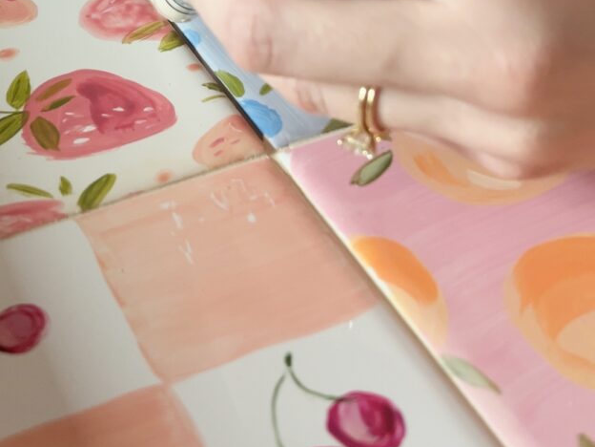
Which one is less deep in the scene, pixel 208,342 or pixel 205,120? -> pixel 208,342
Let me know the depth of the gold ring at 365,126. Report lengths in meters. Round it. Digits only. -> 0.31
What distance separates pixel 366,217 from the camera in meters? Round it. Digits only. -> 0.32
